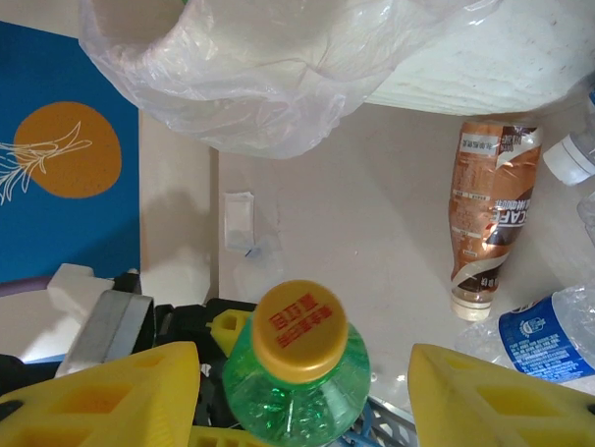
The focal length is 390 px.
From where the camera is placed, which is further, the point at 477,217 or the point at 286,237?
the point at 286,237

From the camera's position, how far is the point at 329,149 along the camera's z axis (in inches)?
19.47

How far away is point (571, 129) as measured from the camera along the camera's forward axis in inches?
10.68

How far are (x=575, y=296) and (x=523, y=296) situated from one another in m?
0.06

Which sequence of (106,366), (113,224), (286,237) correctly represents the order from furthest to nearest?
1. (113,224)
2. (286,237)
3. (106,366)

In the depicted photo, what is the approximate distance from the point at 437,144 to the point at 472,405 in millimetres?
346

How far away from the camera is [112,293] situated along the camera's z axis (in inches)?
6.88

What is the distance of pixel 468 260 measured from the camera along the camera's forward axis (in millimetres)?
311

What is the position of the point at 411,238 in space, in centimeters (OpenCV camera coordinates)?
(11.9, 1.5, 40.1)

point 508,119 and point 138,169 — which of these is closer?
point 508,119

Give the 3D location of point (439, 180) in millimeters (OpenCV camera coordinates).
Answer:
(138, -42, 375)

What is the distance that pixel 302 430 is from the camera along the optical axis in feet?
0.46

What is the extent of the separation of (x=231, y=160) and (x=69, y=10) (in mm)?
357

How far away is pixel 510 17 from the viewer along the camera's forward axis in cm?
15.0

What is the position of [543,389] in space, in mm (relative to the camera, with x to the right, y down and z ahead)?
(44, 30, 69)

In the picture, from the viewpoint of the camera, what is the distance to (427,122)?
38.3cm

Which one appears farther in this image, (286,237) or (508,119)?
(286,237)

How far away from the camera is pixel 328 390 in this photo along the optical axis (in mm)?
137

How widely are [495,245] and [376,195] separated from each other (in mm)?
162

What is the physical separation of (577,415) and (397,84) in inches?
6.22

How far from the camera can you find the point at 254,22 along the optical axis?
105mm

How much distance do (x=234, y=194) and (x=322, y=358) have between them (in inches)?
23.13

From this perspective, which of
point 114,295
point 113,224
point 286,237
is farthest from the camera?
point 113,224
